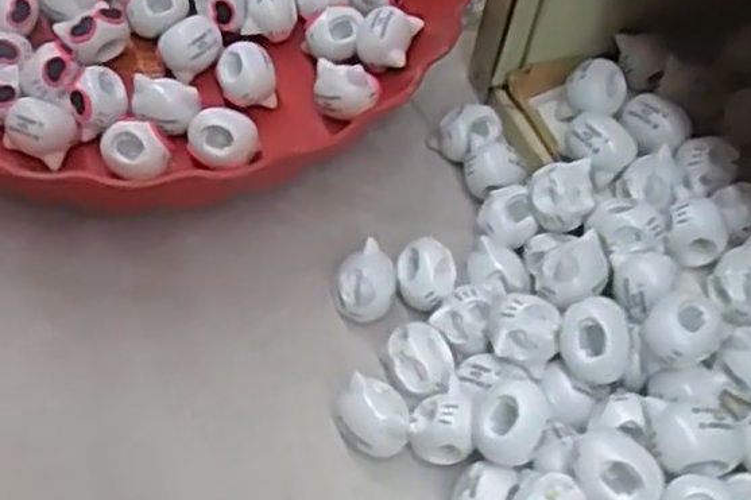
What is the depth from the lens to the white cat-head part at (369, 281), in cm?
31.9
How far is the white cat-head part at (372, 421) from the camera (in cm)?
29.0
